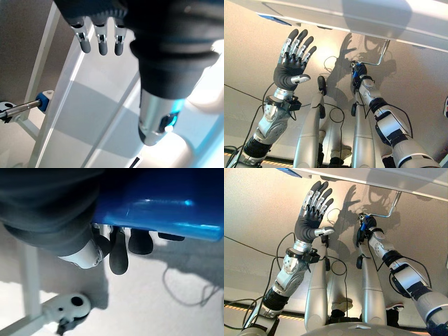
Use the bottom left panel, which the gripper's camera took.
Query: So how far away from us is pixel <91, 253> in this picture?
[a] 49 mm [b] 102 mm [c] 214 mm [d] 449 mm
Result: b
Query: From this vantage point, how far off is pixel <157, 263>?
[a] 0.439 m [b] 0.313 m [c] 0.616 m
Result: a
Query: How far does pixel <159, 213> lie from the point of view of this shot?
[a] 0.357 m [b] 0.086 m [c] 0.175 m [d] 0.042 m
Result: b
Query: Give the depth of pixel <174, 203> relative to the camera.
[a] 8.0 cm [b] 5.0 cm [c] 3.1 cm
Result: a
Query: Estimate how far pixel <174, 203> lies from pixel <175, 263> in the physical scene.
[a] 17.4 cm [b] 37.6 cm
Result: b
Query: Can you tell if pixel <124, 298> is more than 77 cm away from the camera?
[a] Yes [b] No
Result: b
